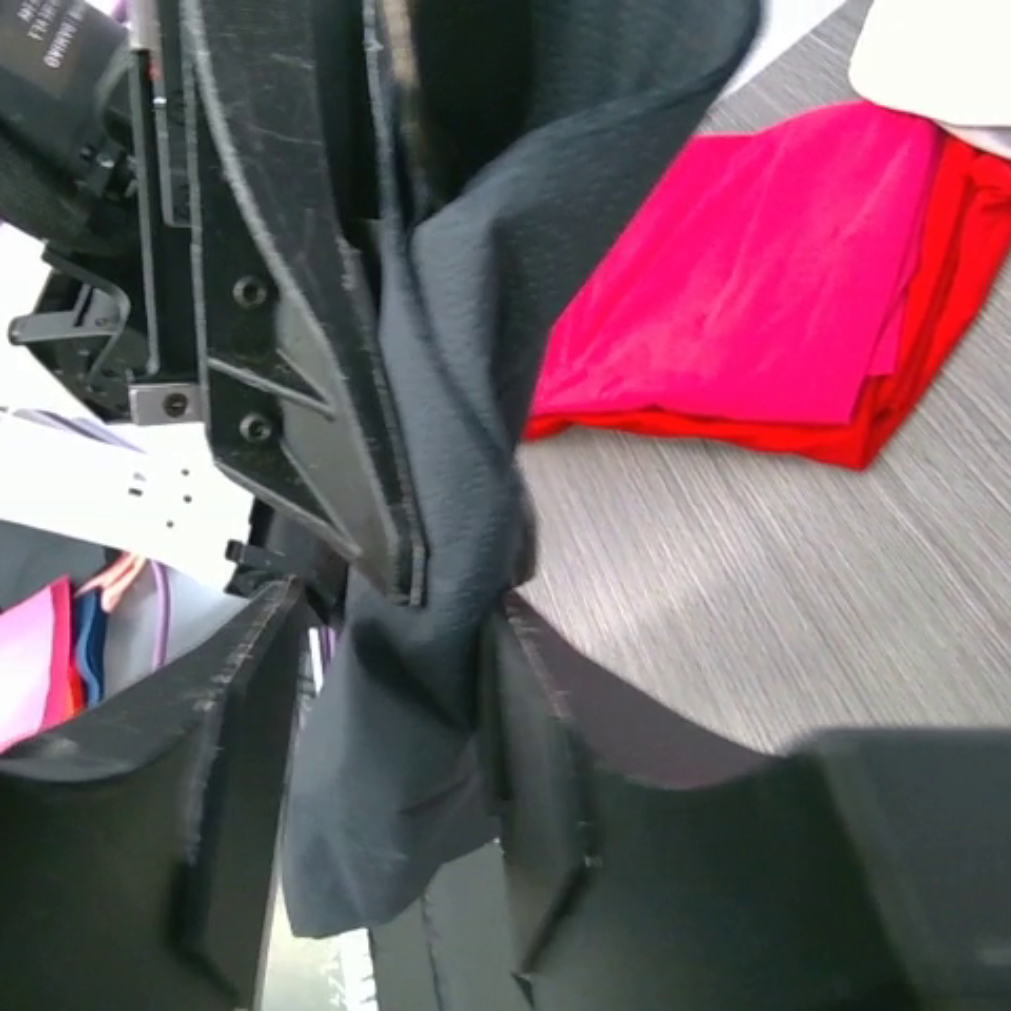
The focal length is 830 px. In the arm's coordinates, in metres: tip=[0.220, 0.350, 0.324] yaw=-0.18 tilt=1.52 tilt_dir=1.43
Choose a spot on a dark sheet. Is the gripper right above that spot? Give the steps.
Dark sheet: at (626, 74)
Where the gripper would land: (388, 603)
Offset right in the picture ≈ 0.075 m
Offset up in the picture ≈ 0.020 m
Picture right, in the arm's axes = (cos(yaw), sin(yaw)) = (cos(-0.18), sin(-0.18)) = (0.984, -0.179)
Picture up, in the arm's axes = (-sin(yaw), cos(yaw)) = (0.179, 0.984)
Move = offset right × picture right + offset up × picture up = 0.075 × (0.984, -0.179) + 0.020 × (0.179, 0.984) = (0.077, 0.006) m
Goal = tip + move = (0.220, 0.350) + (0.077, 0.006) = (0.297, 0.356) m
Length of the move = √(0.077² + 0.006²) = 0.077 m
Lined up (within 0.02 m)? 0.077 ≥ 0.02, so no
